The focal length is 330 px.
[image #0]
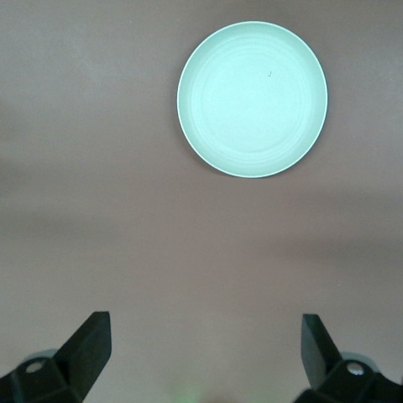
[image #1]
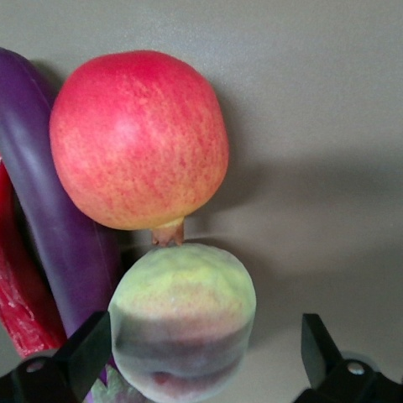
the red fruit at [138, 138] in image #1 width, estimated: 7 cm
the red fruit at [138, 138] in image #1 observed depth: 11 cm
